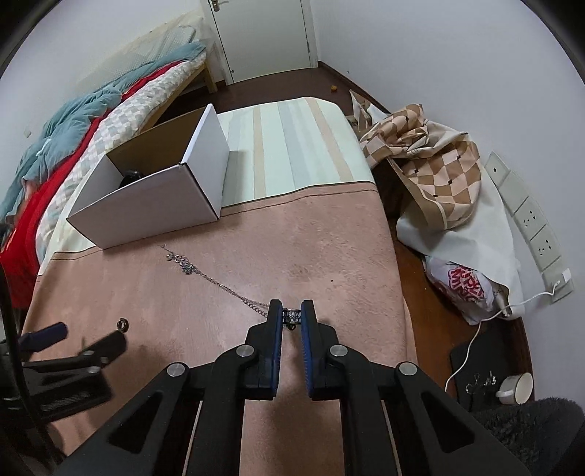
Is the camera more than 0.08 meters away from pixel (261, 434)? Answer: Yes
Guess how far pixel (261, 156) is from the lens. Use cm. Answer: 24.3 centimeters
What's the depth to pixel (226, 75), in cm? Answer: 166.3 centimeters
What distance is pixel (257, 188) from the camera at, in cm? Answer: 21.6 centimeters
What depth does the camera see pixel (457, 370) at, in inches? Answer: 15.9 inches
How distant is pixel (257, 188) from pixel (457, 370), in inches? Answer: 24.9 inches
